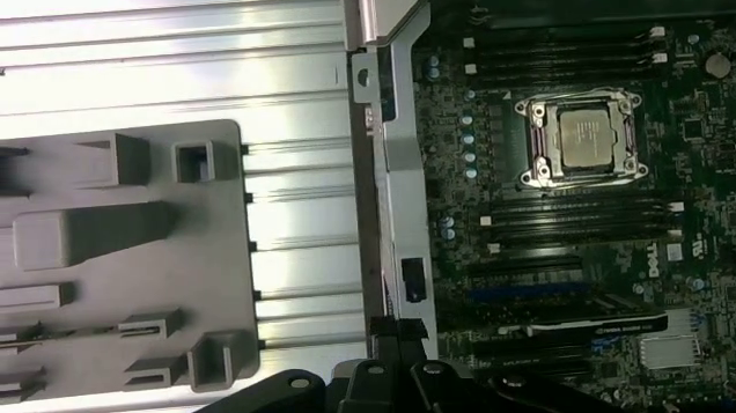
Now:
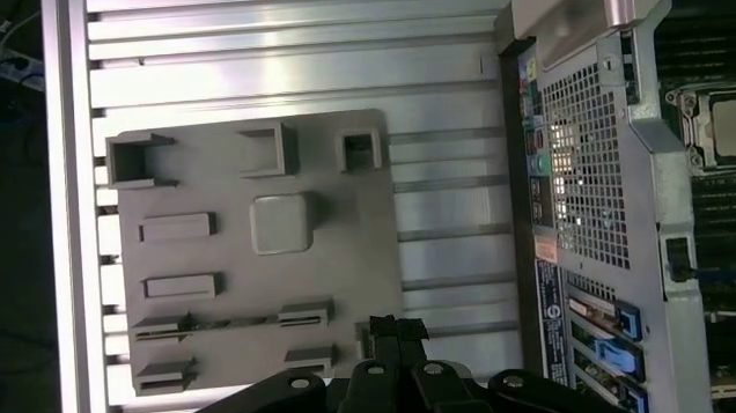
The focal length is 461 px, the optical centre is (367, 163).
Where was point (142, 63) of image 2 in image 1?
[3, 73]
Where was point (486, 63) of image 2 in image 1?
[340, 72]
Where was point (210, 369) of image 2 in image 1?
[58, 379]
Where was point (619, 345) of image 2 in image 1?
hidden
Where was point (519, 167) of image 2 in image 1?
[366, 177]
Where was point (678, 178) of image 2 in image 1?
[414, 197]
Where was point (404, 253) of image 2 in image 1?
[256, 263]
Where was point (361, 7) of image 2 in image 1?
[218, 18]
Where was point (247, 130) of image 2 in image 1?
[86, 141]
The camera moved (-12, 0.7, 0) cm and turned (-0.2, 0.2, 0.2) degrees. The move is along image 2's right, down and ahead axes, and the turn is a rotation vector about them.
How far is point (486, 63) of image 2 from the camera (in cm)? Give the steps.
Match in image 1: (340, 72)
Lens distortion: small
Without the rotation = (340, 72) rotated by (0.2, -0.2, -0.2) degrees = (338, 70)
Disparity in x = 338 − 486 = -148 px
Pixels from centre = 338 − 367 = -29 px
Depth = (focal length × move right − pixels from centre × move ahead) ÷ disparity = (461 × (-12) − (-29) × 0) ÷ (-148) = (-5532 − 0) ÷ (-148) = -5532 ÷ (-148) = 37.4 cm
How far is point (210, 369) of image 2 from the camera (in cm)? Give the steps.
Match in image 1: (58, 379)
Lens distortion: small
Without the rotation = (58, 379) rotated by (0.2, -0.2, -0.2) degrees = (57, 379)
Disparity in x = 57 − 210 = -153 px
Pixels from centre = 57 − 367 = -310 px
Depth = (focal length × move right − pixels from centre × move ahead) ÷ disparity = (461 × (-12) − (-310) × 0) ÷ (-153) = (-5532 − 0) ÷ (-153) = -5532 ÷ (-153) = 36.2 cm
